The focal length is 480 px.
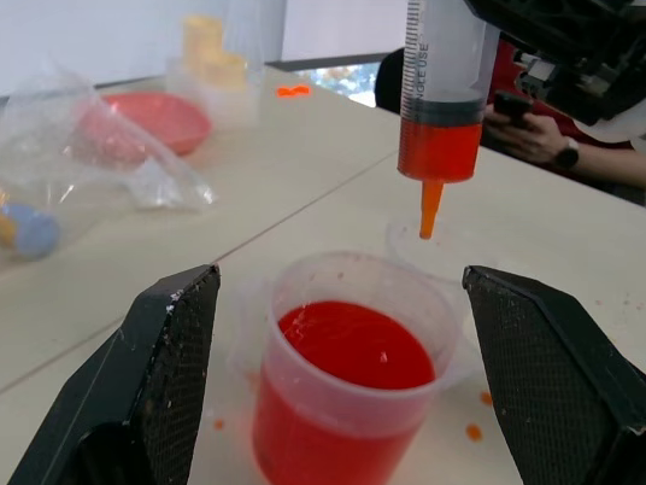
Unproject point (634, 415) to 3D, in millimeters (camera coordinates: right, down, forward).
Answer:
(38, 21, 60)

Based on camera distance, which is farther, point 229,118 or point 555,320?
point 229,118

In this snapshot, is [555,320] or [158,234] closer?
[555,320]

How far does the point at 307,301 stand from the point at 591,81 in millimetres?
161

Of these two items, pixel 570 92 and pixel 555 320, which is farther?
pixel 570 92

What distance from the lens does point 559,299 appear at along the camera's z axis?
77 millimetres

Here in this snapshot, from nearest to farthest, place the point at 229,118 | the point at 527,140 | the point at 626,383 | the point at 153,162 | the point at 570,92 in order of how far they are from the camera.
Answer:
the point at 626,383
the point at 570,92
the point at 153,162
the point at 229,118
the point at 527,140

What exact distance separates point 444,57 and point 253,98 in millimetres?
431

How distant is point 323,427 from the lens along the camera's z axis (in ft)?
0.67

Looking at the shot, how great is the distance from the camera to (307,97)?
0.76 m

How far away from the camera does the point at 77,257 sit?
1.179 ft

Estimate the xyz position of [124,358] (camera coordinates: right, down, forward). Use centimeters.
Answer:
(-2.7, 1.6, 6.3)

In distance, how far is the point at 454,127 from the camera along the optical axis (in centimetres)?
20.9

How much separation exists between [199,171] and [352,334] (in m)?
0.31

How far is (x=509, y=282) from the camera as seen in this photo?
85 mm

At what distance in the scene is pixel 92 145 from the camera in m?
0.42

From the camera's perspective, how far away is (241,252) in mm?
406

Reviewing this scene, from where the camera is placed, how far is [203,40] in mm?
585

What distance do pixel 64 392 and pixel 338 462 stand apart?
0.595 ft

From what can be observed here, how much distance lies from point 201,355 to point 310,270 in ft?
0.55

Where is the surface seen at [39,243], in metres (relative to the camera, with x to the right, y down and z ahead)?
(-0.208, 0.000, 0.336)

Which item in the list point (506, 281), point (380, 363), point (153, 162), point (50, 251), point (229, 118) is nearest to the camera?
point (506, 281)

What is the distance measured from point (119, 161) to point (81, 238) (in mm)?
86
